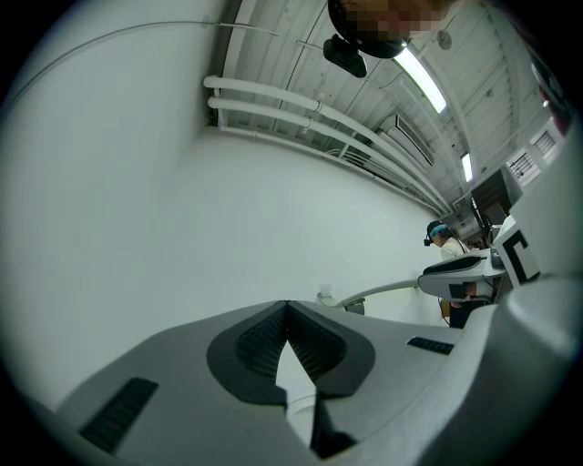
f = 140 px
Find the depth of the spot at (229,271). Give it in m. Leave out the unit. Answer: 0.624
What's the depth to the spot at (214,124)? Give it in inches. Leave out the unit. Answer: 43.8
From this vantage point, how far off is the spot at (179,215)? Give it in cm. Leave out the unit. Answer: 64.1
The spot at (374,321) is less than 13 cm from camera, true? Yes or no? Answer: Yes.
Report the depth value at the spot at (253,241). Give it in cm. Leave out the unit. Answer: 74.0
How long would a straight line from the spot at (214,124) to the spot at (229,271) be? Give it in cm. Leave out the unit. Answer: 151.3
